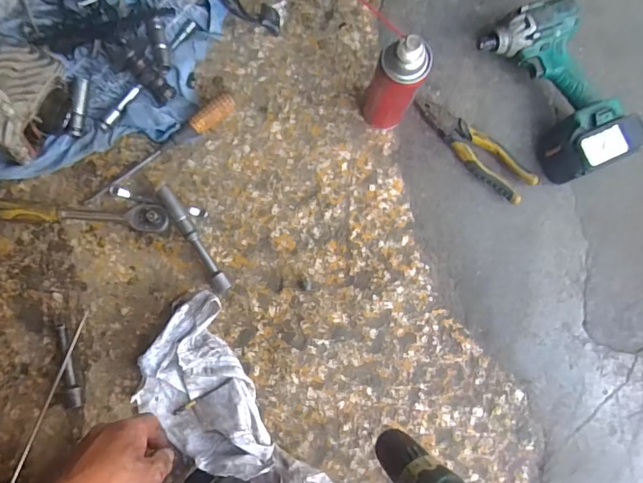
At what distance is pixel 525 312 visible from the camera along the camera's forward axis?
68.8 centimetres

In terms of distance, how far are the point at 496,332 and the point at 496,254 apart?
4.26 inches

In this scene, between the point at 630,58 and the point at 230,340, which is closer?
the point at 230,340

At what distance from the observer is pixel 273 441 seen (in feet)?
2.086

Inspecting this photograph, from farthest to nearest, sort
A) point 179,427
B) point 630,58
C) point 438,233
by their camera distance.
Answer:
point 630,58
point 438,233
point 179,427

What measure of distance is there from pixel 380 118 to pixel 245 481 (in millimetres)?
509

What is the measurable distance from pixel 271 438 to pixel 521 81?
616mm

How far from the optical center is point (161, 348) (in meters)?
0.606

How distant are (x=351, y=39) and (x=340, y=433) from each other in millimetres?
557

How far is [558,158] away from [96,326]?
67.6 cm

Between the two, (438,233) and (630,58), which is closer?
(438,233)

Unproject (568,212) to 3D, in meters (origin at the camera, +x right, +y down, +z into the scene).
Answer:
(0.350, -0.039, 0.730)

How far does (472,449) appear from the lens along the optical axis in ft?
2.164

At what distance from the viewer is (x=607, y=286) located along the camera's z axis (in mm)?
719

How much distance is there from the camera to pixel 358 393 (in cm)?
65.9

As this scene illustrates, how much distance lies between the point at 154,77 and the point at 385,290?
0.433 m

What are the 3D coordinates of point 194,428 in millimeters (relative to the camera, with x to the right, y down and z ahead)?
(-172, 253, 629)

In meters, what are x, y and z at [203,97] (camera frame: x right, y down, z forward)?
(-0.172, -0.205, 0.710)

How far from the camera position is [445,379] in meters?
0.671

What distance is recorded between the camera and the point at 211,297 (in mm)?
615

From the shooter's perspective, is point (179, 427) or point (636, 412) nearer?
point (179, 427)

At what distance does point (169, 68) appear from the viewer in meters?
0.686

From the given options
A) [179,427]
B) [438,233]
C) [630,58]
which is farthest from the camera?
[630,58]
